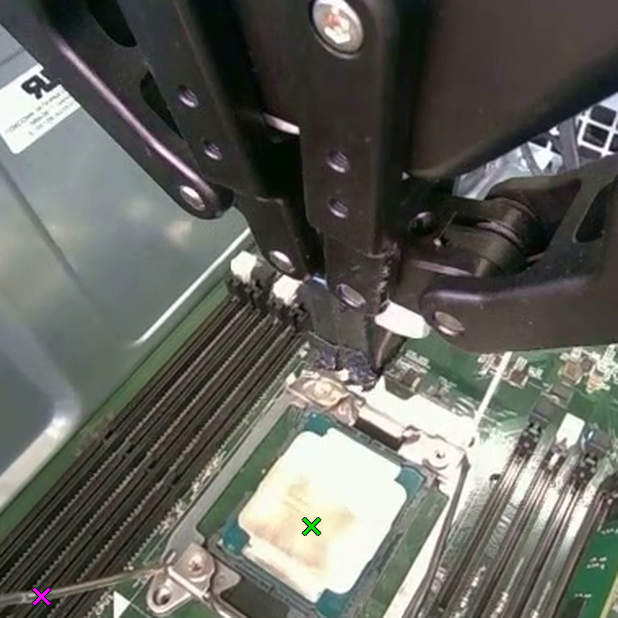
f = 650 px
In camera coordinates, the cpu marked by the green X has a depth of 7.9 in.
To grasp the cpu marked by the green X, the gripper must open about 1.7 in.
